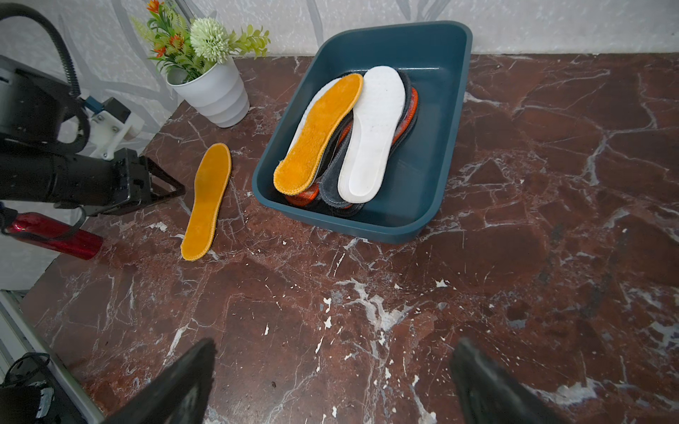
Drag the marble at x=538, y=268 horizontally toward the nearest side edge of the frame. Which of its sides is at the front, left or right?
Answer: Right.
Turn the picture a quarter turn counterclockwise: would the fuzzy yellow insole at x=295, y=171 be below or above the marble?
Answer: Below.
If the fuzzy yellow insole at x=295, y=171 were removed, would the number of items to the right of the gripper, from the camera's view, go down?
Answer: No.
